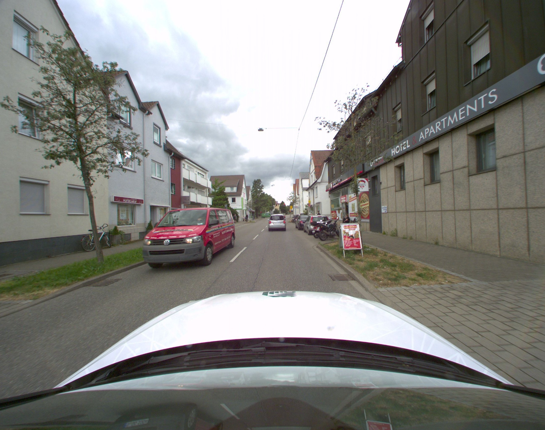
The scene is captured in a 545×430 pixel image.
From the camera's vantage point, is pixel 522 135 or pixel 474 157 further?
pixel 474 157

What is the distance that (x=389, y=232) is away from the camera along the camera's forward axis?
38.5 feet

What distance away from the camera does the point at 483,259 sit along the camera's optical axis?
18.2 feet

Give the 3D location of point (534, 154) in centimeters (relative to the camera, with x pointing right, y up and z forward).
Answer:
(633, 144, 500)

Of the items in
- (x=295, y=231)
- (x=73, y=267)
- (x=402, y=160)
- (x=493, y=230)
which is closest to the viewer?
(x=493, y=230)

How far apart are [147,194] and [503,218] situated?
60.5 feet

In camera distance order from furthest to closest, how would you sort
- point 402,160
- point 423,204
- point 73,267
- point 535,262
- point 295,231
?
1. point 295,231
2. point 402,160
3. point 423,204
4. point 73,267
5. point 535,262

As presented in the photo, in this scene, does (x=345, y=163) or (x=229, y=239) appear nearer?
(x=345, y=163)

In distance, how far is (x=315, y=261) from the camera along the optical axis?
6624 mm

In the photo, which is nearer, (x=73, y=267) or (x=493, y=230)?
(x=493, y=230)

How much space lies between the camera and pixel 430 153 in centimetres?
877

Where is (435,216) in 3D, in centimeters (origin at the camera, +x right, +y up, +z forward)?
(641, -9, 819)

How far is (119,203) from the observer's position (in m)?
12.4

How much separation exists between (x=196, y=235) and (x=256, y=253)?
8.12ft

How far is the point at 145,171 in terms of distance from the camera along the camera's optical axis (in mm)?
14916

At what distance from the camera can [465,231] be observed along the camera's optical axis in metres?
6.89

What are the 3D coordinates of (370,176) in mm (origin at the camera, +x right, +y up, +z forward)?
(6406, 2498, 13874)

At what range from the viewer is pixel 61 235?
28.5ft

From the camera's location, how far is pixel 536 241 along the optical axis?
5005mm

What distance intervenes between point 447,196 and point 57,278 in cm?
1252

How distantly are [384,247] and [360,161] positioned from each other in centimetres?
378

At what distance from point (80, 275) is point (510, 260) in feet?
37.7

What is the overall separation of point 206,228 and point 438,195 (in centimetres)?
887
